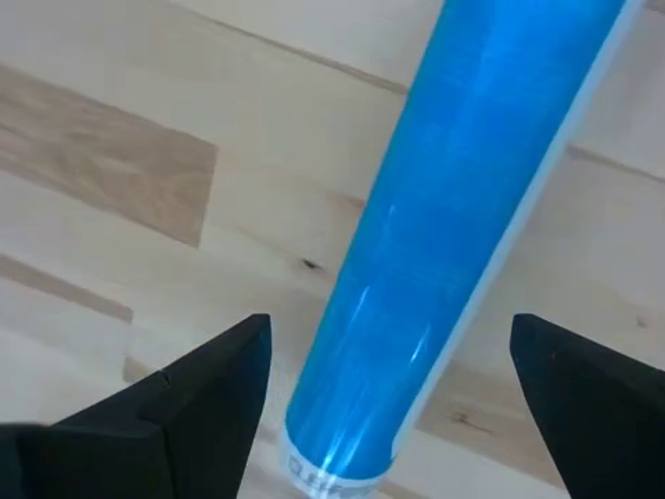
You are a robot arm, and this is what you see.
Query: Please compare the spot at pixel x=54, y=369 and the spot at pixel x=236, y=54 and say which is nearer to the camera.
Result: the spot at pixel x=236, y=54
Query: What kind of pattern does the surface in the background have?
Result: Wood grain with knots
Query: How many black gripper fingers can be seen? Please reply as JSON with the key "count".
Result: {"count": 2}
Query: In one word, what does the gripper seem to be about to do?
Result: Grasping
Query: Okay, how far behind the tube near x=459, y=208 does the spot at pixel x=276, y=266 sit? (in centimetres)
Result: 6.7 cm
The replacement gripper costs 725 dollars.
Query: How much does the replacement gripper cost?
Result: The replacement gripper costs 725 dollars.
